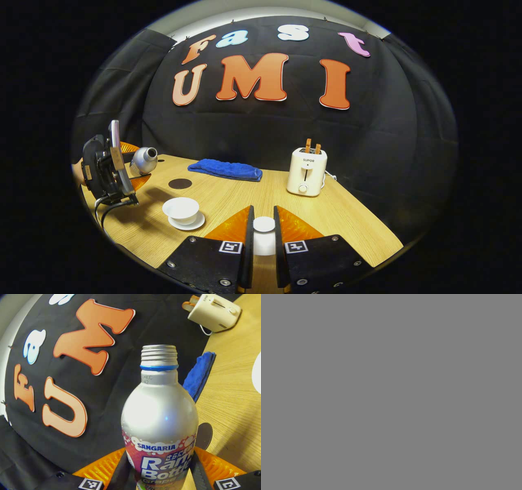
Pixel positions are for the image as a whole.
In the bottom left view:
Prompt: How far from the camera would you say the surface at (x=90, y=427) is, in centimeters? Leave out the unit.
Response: 60

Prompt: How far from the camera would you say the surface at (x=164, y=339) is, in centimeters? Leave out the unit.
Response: 52

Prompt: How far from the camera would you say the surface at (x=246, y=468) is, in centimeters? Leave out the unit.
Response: 9

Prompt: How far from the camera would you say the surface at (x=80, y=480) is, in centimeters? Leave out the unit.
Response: 7

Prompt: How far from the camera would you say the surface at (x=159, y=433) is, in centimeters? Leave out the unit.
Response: 8

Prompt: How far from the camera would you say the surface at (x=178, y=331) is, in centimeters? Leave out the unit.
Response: 51

